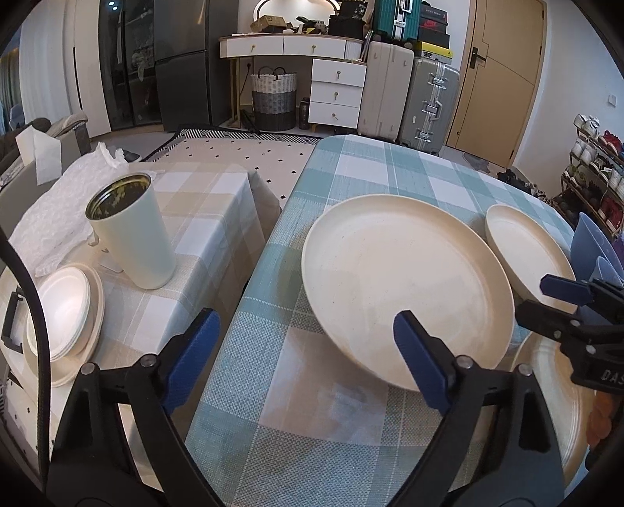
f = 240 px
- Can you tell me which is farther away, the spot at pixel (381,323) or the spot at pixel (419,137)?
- The spot at pixel (419,137)
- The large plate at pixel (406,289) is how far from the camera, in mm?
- 231mm
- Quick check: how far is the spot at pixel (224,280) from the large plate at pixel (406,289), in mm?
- 377mm
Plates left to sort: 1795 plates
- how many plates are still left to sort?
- 1795 plates are left to sort.
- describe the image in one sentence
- A black gripper with blue pads reaches over a table with a checked cloth and cream plates, with a mug on a second table and suitcases, a desk and a shoe rack in the room behind.
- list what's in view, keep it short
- Plates, a mug, checked tablecloths, white tissue or cloth, suitcases, a white desk, a laundry-style basket, a door, a shoe rack and gripper parts.
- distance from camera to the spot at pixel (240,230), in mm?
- 549mm
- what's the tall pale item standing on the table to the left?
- It's a pale mug with a dark interior.
